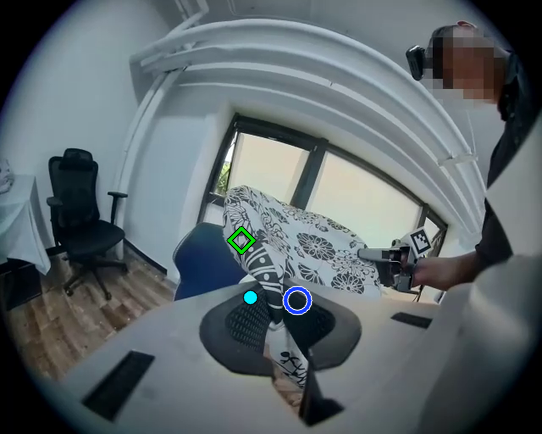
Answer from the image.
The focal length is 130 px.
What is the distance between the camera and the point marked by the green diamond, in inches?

The point marked by the green diamond sits about 3 inches away.

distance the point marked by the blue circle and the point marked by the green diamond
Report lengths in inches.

My estimate is 2 inches.

